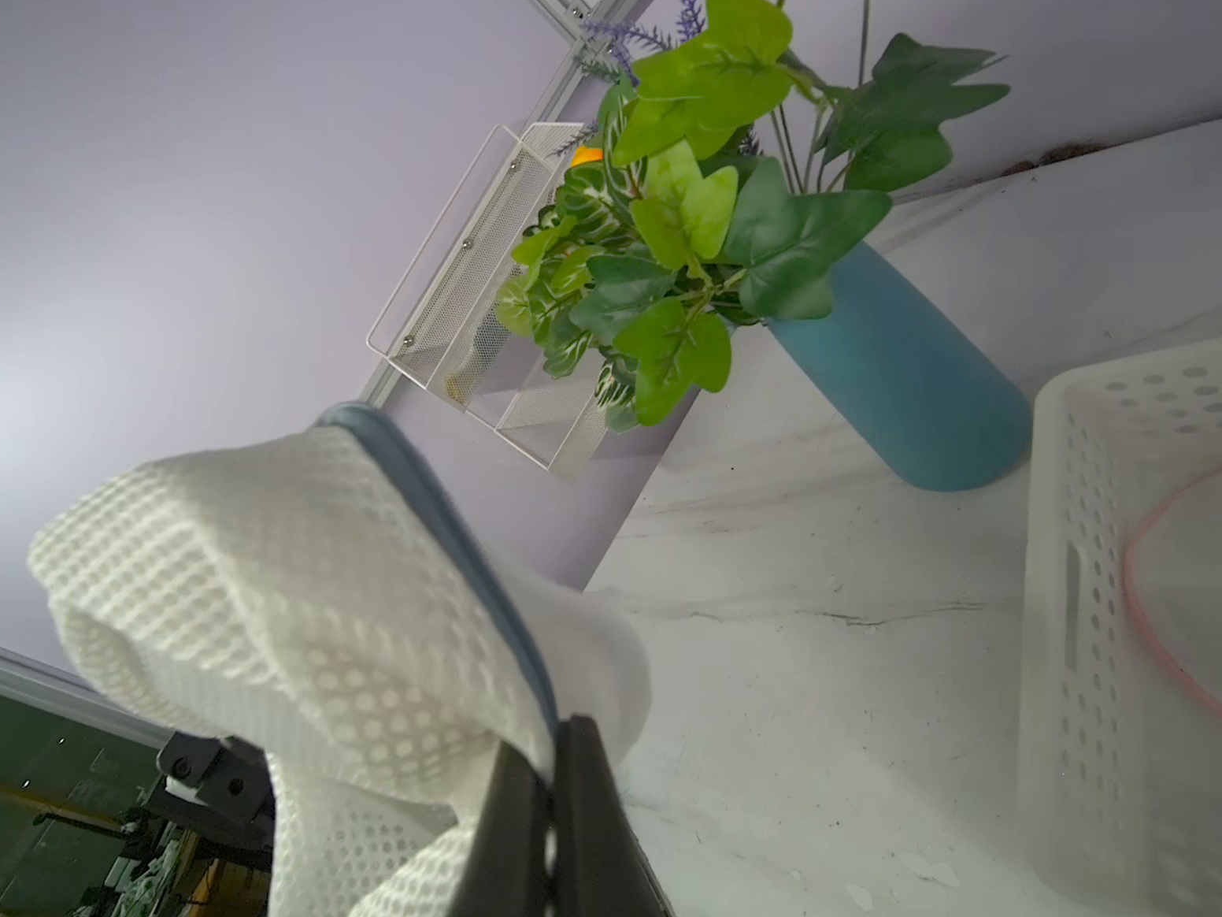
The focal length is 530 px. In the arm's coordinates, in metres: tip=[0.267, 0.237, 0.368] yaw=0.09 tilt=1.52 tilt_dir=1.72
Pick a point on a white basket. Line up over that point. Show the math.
White basket: at (1165, 810)
Where the gripper would land: (548, 748)
Error right in the image ≈ 0.051 m
Error up in the image ≈ 0.083 m, ignoring height (the point only appears below the landing spot because of the viewpoint)
Image right, in the arm's axes = (cos(yaw), sin(yaw)) = (cos(0.09), sin(0.09)) = (0.996, 0.090)
Image up, in the arm's axes = (-sin(yaw), cos(yaw)) = (-0.090, 0.996)
Move = error right · image right + error up · image up = 0.051 · (0.996, 0.090) + 0.083 · (-0.090, 0.996) = (0.043, 0.087) m
Goal = tip + move = (0.267, 0.237) + (0.043, 0.087) = (0.310, 0.324) m
Length of the move = √(0.043² + 0.087²) = 0.097 m
Lined up before the move (within 0.02 m)? 0.097 ≥ 0.02, so no
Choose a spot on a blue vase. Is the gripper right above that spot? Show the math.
Blue vase: at (893, 364)
Where the gripper would land: (548, 748)
Error right in the image ≈ 0.110 m
Error up in the image ≈ 0.272 m
Image right, in the arm's axes = (cos(yaw), sin(yaw)) = (cos(0.09), sin(0.09)) = (0.996, 0.090)
Image up, in the arm's axes = (-sin(yaw), cos(yaw)) = (-0.090, 0.996)
Move = error right · image right + error up · image up = 0.110 · (0.996, 0.090) + 0.272 · (-0.090, 0.996) = (0.085, 0.281) m
Goal = tip + move = (0.267, 0.237) + (0.085, 0.281) = (0.352, 0.518) m
Length of the move = √(0.085² + 0.281²) = 0.294 m
Lined up (within 0.02 m)? 0.294 ≥ 0.02, so no
